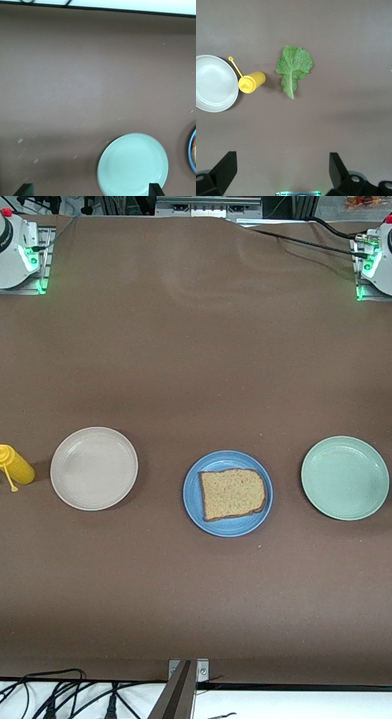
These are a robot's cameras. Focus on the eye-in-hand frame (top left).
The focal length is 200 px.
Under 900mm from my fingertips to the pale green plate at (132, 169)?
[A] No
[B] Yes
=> B
